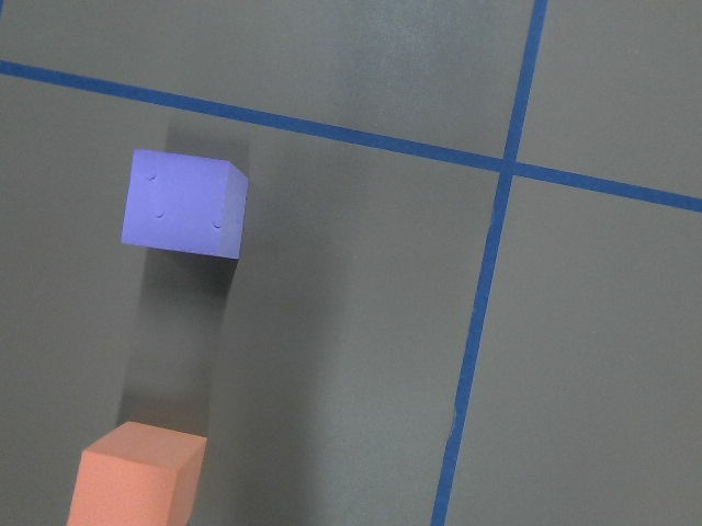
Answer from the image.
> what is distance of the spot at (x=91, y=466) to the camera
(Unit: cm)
approx. 30.7 cm
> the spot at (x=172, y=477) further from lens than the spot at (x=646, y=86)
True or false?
false
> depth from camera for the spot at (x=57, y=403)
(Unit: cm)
approx. 37.6 cm
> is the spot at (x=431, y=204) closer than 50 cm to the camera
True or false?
true
